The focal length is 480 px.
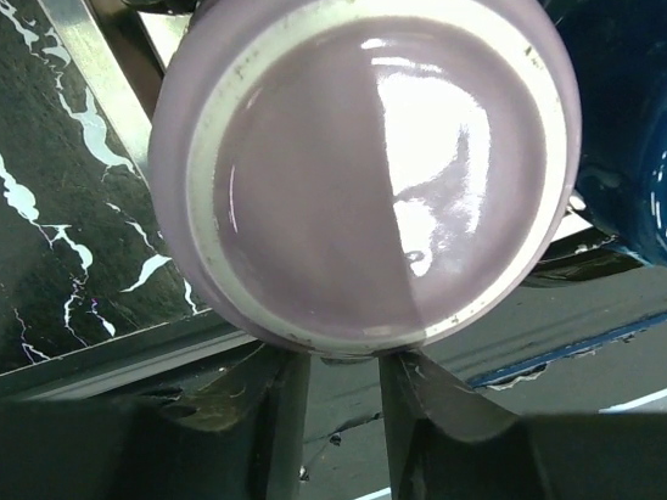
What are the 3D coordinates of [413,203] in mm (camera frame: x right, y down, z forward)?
(15, -9, 89)

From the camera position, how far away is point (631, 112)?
0.10 metres

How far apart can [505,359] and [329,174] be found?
0.19m

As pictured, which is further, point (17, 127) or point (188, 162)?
point (17, 127)

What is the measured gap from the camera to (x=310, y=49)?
2.90 inches

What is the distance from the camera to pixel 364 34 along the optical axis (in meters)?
0.07

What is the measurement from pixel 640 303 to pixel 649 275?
17 mm

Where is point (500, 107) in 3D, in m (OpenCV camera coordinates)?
(0.029, -0.025, 0.082)

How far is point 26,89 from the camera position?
14.5 cm

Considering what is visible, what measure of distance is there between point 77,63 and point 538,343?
223 mm

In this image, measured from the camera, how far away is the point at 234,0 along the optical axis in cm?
7.1

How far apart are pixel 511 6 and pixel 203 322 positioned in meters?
0.16

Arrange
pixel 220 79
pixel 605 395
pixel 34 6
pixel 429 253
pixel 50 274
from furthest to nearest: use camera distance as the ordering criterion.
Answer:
pixel 605 395 > pixel 50 274 > pixel 34 6 > pixel 429 253 > pixel 220 79

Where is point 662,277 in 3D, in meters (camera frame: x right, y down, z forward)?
(0.165, 0.014, 0.229)

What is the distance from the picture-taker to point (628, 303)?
9.13 inches

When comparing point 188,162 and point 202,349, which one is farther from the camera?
point 202,349

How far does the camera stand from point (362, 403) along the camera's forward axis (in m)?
0.23

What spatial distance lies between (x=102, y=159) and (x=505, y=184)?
129 mm

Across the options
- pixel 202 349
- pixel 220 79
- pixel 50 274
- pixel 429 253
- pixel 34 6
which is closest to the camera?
pixel 220 79

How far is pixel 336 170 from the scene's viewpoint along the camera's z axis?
84mm

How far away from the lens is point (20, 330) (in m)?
0.18

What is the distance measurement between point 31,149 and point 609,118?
16.5 cm

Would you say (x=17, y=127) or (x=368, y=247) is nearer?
(x=368, y=247)
